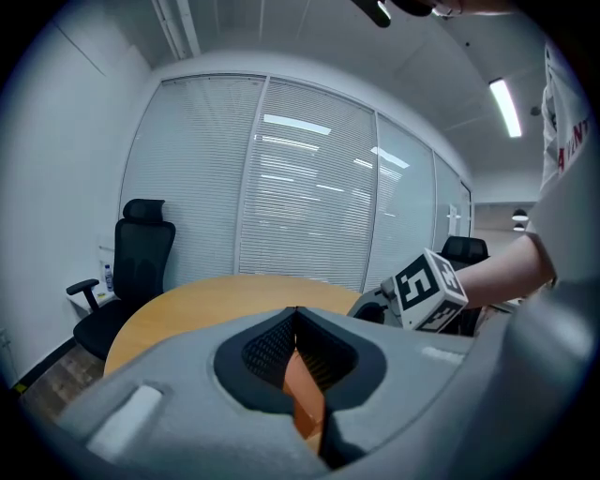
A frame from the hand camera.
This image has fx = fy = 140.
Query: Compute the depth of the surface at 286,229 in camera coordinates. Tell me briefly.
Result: From where the picture was taken, the surface at 286,229 is about 103.9 centimeters away.
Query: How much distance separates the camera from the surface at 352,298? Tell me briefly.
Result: The depth of the surface at 352,298 is 68.6 centimeters.
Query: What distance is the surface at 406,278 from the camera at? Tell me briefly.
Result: Relative to the camera, the surface at 406,278 sits at a depth of 14.4 centimeters.
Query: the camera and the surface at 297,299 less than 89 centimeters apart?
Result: Yes.
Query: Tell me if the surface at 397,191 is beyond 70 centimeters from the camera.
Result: Yes.
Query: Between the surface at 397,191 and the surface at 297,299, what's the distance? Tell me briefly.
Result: The Euclidean distance from the surface at 397,191 to the surface at 297,299 measures 144.7 centimeters.
